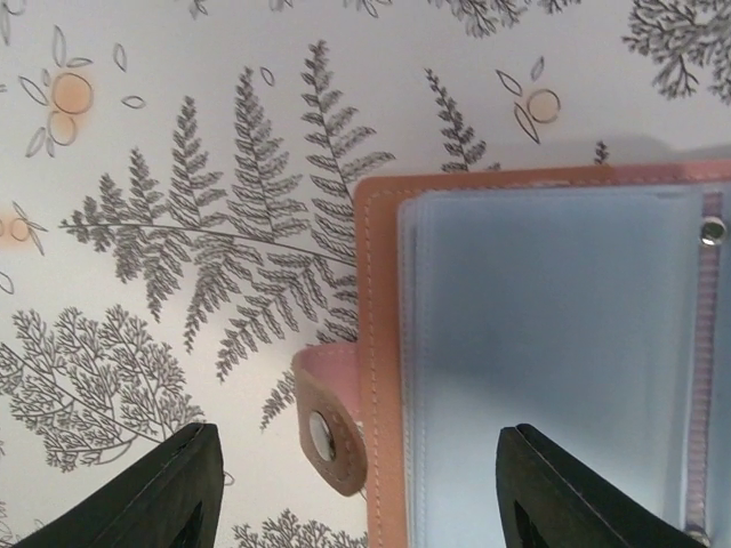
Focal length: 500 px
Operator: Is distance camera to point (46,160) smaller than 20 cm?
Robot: yes
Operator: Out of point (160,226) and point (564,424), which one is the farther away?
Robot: point (160,226)
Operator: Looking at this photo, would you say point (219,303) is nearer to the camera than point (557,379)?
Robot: no
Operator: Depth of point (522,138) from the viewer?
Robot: 11.6 cm
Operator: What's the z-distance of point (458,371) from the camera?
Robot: 11.6 cm
